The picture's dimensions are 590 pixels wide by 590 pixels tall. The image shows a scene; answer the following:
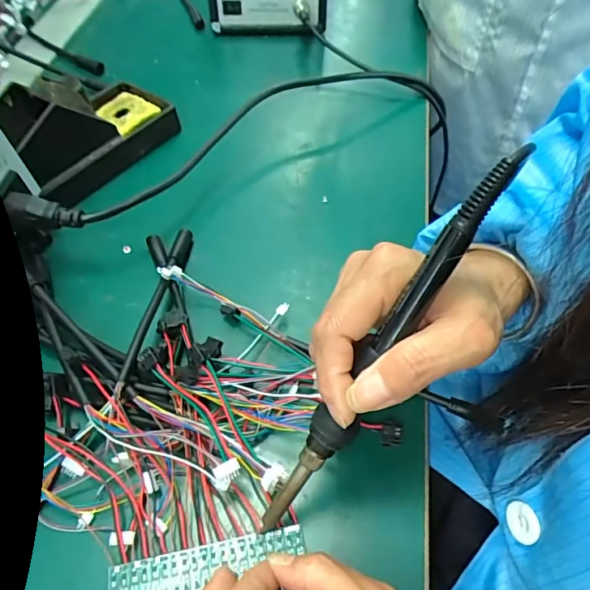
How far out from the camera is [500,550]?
0.270 m

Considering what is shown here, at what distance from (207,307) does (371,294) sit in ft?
0.546

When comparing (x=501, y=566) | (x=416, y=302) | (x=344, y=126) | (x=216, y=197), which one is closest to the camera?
(x=416, y=302)

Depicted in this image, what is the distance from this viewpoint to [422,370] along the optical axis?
196 millimetres

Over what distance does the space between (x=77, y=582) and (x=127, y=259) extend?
0.217m

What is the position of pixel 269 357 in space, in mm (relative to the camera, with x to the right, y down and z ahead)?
(-16, 40, 313)

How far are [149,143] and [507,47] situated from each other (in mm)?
358

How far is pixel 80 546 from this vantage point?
0.256 meters

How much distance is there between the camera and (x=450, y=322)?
20.5 centimetres

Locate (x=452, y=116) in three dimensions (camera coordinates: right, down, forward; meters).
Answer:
(0.184, -0.208, 0.570)

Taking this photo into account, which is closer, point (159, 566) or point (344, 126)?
point (159, 566)

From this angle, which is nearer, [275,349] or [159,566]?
[159,566]

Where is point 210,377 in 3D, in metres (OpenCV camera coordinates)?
(-0.048, 0.047, 0.278)

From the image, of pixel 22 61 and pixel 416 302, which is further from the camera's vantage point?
pixel 22 61

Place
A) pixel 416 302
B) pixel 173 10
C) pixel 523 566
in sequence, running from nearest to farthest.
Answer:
pixel 416 302
pixel 523 566
pixel 173 10

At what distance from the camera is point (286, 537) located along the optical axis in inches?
9.82

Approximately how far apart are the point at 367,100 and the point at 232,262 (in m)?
0.245

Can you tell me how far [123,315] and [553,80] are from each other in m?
0.476

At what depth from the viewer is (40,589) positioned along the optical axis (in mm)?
246

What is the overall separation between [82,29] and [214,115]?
0.714ft

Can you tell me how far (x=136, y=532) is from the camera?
0.253m

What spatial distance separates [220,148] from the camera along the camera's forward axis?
418 millimetres

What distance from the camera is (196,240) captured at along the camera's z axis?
15.22 inches
